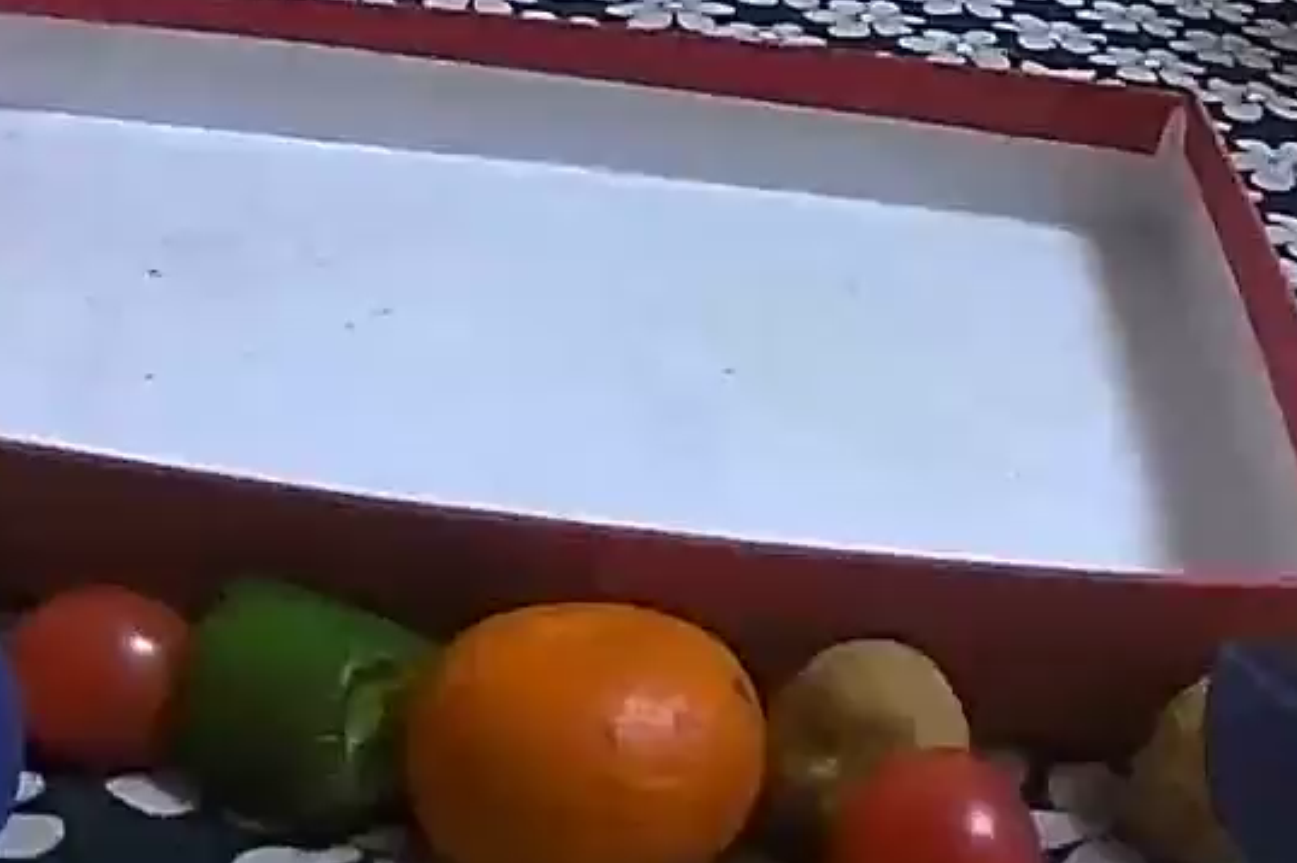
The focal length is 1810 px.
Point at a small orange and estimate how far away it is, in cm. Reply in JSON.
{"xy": [589, 750], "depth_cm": 20.3}
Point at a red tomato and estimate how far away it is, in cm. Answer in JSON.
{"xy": [936, 840], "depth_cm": 19.4}
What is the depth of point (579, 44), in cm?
41.5
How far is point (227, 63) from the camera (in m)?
0.427
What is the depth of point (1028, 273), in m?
0.382
